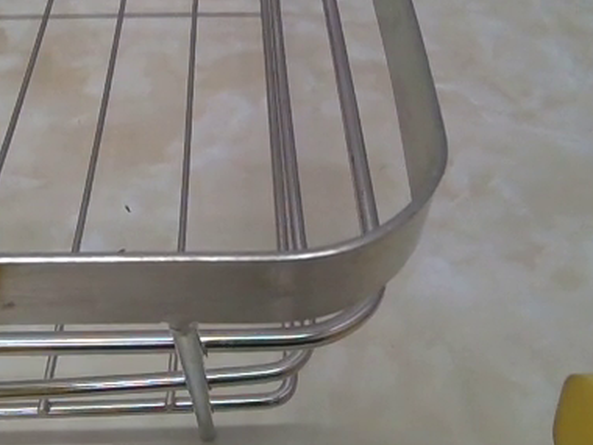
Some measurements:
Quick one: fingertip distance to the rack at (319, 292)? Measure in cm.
3.0 centimeters
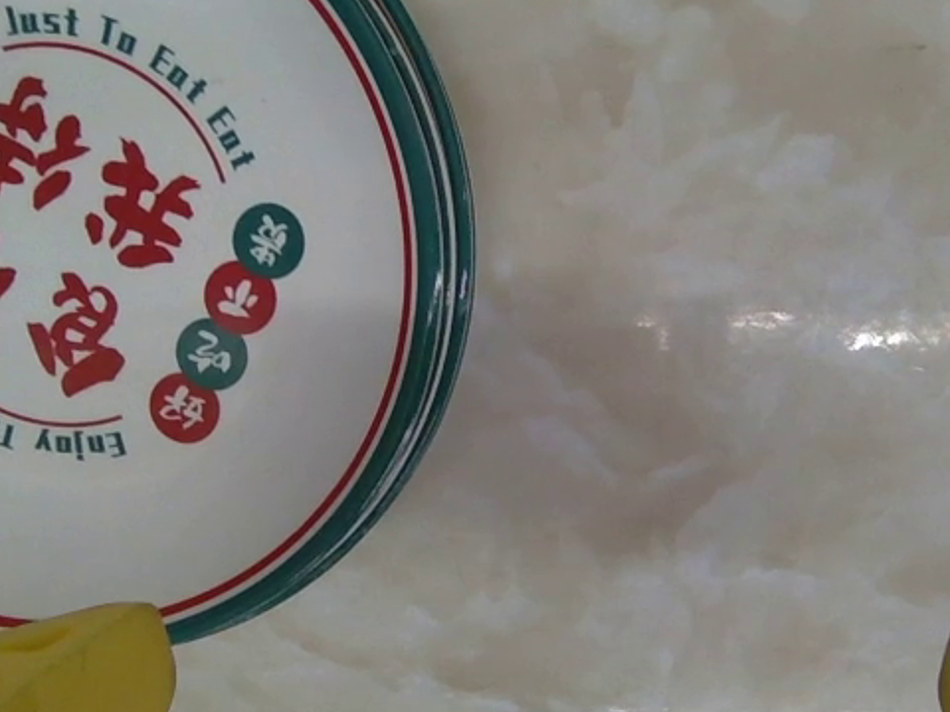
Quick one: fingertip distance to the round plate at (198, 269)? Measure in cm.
12.6 centimeters
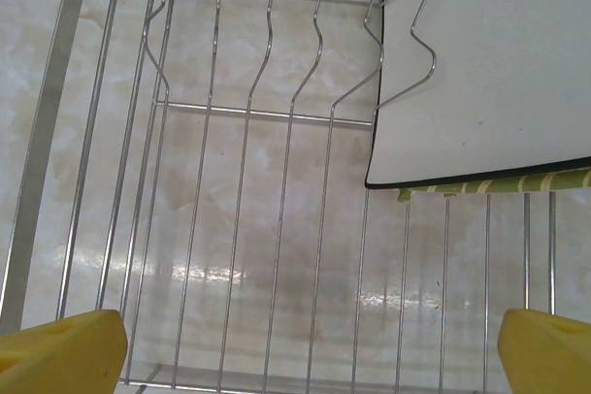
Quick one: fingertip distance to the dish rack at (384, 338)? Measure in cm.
21.4 centimeters
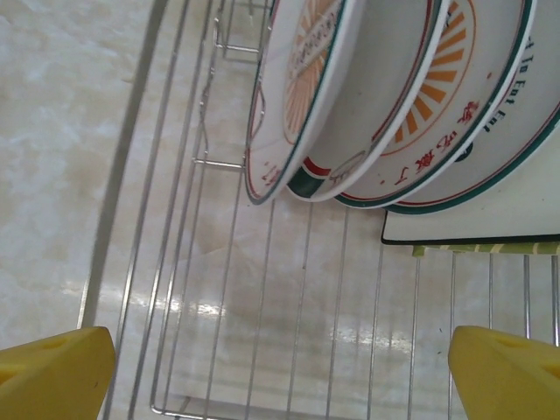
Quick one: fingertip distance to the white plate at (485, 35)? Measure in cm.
18.3 centimeters
